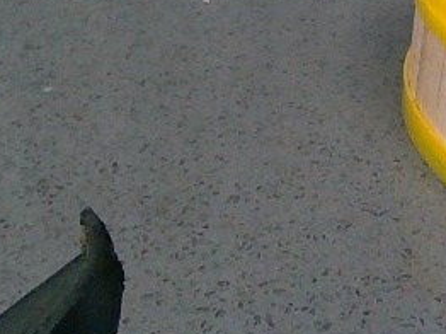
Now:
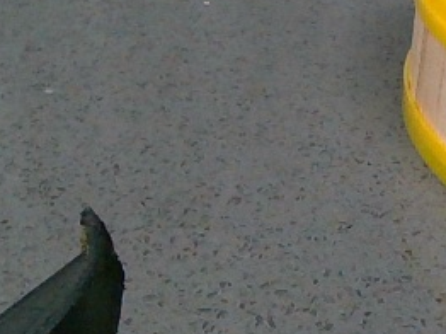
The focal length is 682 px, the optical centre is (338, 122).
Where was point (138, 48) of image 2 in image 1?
[138, 46]
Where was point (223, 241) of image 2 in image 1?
[222, 239]
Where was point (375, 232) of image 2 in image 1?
[374, 231]
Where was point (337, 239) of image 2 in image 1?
[337, 238]
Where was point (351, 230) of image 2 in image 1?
[350, 229]
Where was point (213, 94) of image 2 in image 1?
[212, 92]
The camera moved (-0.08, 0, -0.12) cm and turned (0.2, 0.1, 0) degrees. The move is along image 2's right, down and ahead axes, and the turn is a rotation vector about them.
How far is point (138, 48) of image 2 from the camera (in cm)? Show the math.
Same point in image 1: (138, 46)
Lens distortion: small
Without the rotation = (138, 46) rotated by (-0.2, -0.1, 0) degrees = (137, 48)
Shift in x = 137 - 138 = -1 px, too small to triangulate
Depth by eye: about 34.1 cm
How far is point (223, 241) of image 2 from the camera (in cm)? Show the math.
Same point in image 1: (222, 239)
Lens distortion: small
Without the rotation = (222, 239) rotated by (-0.2, -0.1, 0) degrees = (221, 241)
Shift in x = 221 - 223 = -2 px, too small to triangulate
Depth by eye: about 22.4 cm
